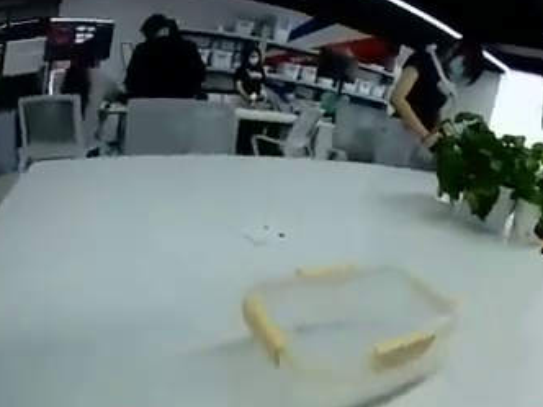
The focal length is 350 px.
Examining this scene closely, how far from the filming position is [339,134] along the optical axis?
7.990 ft

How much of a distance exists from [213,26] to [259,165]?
4.742 metres

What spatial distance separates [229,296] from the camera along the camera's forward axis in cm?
37.3

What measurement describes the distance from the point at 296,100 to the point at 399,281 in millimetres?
5294

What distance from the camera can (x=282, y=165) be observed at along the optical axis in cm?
106.6

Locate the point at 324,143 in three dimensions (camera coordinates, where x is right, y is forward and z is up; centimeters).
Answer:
(47.5, 316.7, 56.4)

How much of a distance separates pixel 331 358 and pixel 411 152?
4.869ft

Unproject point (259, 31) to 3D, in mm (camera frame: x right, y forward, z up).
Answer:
(-327, 5181, 2790)

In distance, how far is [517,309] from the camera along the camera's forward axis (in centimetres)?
39.9

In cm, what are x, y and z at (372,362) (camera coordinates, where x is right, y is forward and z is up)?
(6.5, 20.8, -10.6)

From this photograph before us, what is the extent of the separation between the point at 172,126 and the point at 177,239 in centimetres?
98.6

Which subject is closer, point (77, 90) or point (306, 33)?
point (77, 90)

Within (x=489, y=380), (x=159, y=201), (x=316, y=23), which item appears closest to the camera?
(x=489, y=380)

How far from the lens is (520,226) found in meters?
0.700

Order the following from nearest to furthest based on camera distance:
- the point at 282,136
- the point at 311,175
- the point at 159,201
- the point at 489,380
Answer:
1. the point at 489,380
2. the point at 159,201
3. the point at 311,175
4. the point at 282,136

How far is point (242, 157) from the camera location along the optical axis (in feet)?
3.591

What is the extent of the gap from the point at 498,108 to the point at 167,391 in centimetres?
633.4

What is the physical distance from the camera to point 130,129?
4.132 ft

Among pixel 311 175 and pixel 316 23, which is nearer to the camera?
pixel 311 175

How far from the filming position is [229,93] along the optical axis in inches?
193.17

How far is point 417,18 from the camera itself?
487.9 cm

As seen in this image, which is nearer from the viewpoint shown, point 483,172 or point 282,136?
point 483,172

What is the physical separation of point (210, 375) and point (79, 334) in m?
0.138
